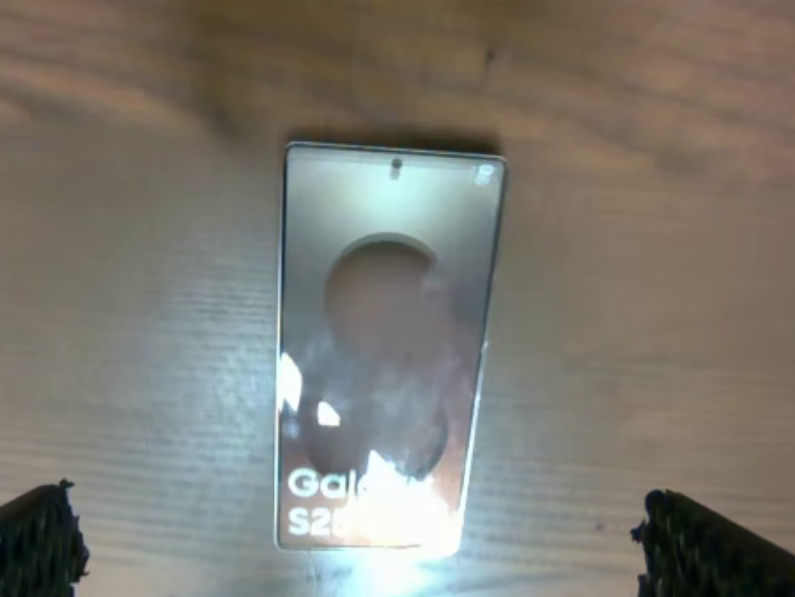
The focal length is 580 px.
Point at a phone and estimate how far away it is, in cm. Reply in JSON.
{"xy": [392, 209], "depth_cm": 20.4}
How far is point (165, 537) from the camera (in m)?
0.242
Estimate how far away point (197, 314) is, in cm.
21.3
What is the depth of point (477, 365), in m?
0.228
